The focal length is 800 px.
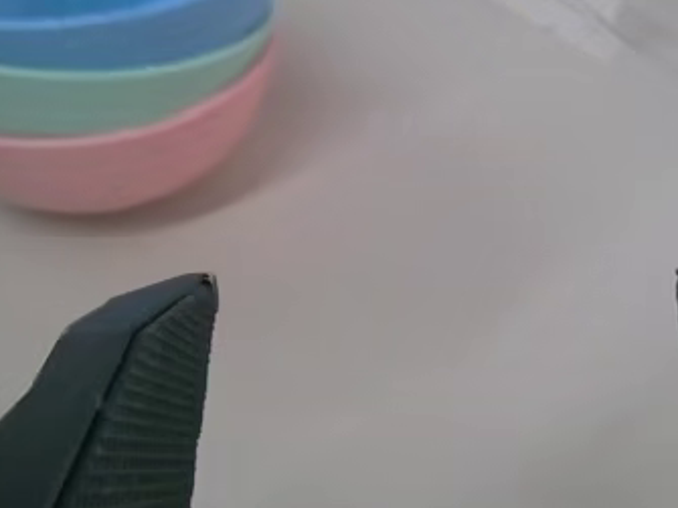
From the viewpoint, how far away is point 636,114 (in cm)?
33.6

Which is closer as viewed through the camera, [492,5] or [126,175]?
[126,175]

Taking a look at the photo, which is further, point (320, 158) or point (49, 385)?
point (320, 158)

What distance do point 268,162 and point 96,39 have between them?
0.319ft

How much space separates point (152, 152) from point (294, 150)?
0.074 m

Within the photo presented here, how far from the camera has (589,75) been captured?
13.92 inches

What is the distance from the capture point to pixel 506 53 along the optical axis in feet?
1.184

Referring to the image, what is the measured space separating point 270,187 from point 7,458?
9.11 inches

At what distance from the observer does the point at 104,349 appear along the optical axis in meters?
0.076

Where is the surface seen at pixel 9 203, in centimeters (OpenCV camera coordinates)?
(-10.5, -1.6, 26.0)

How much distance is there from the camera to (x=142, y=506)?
75 millimetres

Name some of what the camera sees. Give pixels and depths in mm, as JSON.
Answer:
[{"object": "pink bowl", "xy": [63, 152], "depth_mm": 235}, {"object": "green bowl", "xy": [45, 86], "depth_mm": 221}]

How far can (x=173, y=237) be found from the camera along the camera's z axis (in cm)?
27.4

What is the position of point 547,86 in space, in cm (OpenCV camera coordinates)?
(9.2, -7.4, 34.6)

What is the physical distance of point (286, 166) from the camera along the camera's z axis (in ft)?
0.986

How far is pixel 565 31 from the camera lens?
37.9 cm
